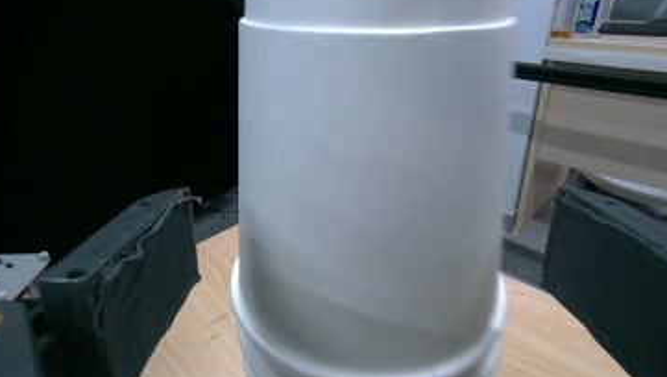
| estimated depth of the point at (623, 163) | 1.281 metres |
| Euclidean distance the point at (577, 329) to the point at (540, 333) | 0.040 metres |
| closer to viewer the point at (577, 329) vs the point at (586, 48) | the point at (577, 329) |
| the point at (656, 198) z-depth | 1.633 metres |
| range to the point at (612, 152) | 1.294 metres |
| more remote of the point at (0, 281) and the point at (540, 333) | the point at (540, 333) |
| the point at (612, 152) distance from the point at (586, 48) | 0.354 metres |
